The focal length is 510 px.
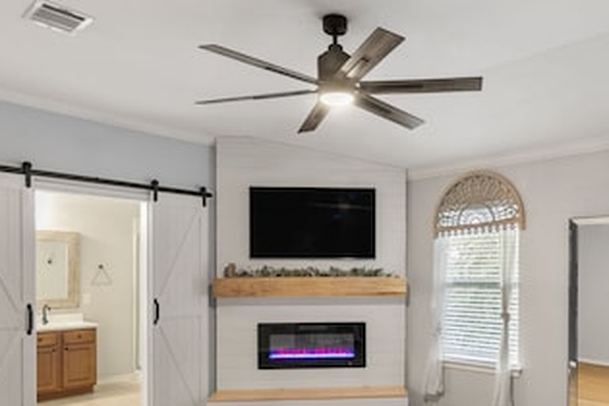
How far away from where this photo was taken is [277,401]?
15.7 ft

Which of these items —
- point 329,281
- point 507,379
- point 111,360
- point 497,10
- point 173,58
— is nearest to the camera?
point 497,10

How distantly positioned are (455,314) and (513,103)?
87.0 inches

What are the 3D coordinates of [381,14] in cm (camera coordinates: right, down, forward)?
(43, -97, 281)

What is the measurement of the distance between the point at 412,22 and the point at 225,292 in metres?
3.21

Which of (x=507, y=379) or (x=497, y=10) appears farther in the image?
(x=507, y=379)

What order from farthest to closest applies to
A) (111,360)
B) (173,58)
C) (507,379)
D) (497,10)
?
(111,360)
(507,379)
(173,58)
(497,10)

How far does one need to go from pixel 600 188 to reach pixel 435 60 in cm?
195

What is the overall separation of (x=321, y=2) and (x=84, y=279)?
581cm

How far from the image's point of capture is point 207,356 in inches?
205

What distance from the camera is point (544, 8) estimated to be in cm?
262

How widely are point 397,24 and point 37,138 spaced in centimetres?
307

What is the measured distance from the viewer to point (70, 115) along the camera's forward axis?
4706 mm

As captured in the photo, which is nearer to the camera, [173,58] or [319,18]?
[319,18]

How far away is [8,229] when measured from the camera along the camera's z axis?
4313 mm

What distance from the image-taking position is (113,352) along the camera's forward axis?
24.2 feet

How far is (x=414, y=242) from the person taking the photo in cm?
543

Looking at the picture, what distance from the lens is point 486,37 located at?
2.97m

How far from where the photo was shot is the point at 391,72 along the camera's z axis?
3509mm

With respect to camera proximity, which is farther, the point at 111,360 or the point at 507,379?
the point at 111,360

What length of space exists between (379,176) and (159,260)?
91.4 inches

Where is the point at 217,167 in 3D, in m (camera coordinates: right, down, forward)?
(-0.81, -0.32, 5.45)

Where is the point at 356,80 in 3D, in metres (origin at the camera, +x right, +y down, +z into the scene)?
(0.28, -0.60, 2.66)
